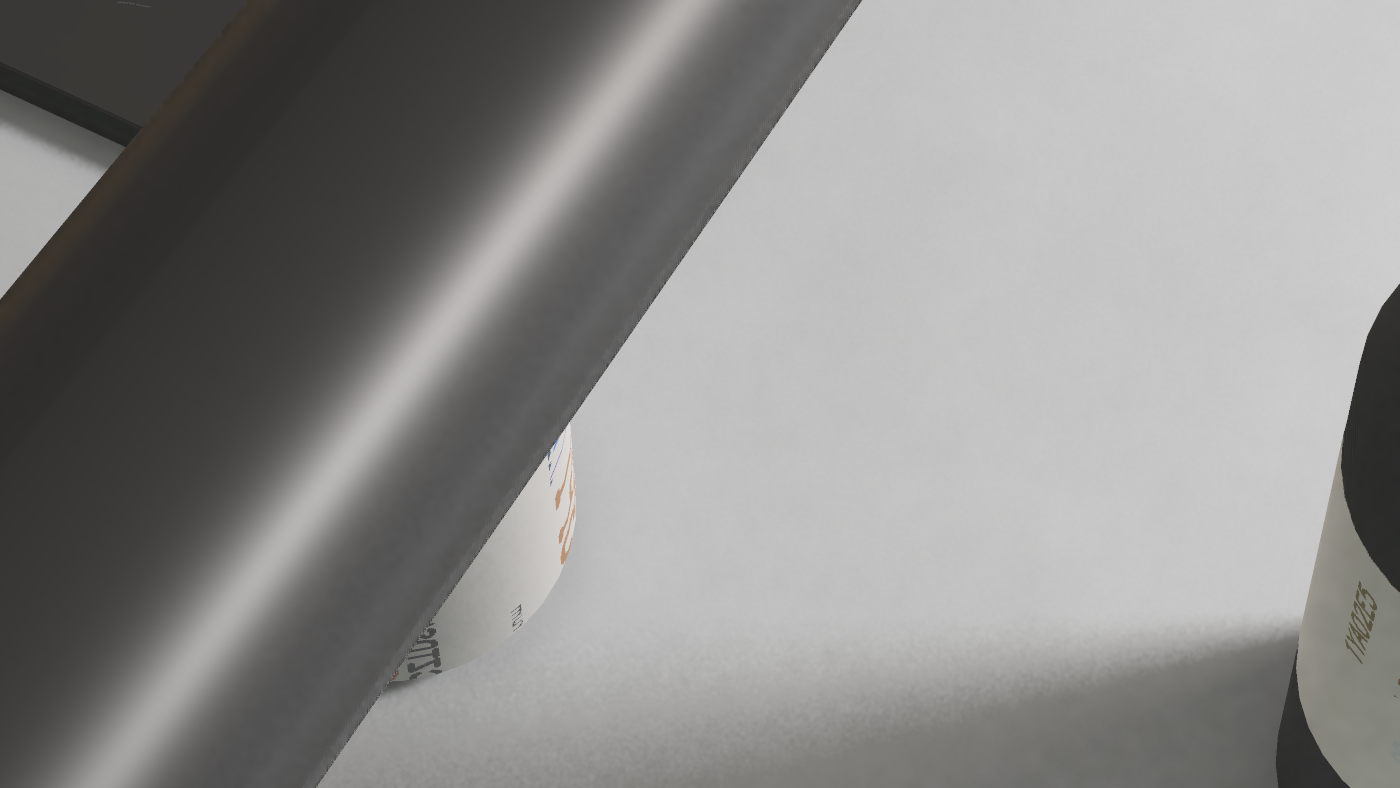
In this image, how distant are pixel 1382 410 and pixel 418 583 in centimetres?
35.6

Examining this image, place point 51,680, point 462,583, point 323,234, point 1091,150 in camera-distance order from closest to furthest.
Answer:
point 51,680, point 323,234, point 462,583, point 1091,150

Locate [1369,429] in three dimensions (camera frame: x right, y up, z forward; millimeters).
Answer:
(97, -5, 740)

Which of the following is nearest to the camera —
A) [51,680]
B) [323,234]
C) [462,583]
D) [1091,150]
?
[51,680]

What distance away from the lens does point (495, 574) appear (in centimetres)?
84.9

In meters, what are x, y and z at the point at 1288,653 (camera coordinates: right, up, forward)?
(0.101, -0.044, 0.877)

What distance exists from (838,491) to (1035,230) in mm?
63

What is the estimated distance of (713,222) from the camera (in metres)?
0.916

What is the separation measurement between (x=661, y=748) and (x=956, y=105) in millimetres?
136

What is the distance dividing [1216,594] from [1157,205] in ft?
0.252

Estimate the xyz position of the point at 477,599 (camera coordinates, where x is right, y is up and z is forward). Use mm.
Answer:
(-37, -34, 852)

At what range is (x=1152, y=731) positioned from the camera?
2.856ft

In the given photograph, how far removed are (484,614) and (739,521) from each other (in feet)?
0.180

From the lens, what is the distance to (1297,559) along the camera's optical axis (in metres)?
0.884

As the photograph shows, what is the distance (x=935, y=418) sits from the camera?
898mm

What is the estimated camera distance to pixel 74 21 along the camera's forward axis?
0.927 metres

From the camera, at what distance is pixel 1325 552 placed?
0.788m

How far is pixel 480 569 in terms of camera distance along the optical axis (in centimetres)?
84.3

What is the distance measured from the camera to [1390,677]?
2.557 feet

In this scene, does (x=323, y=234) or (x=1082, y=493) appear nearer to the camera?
(x=323, y=234)

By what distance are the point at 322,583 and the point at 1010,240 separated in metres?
0.534
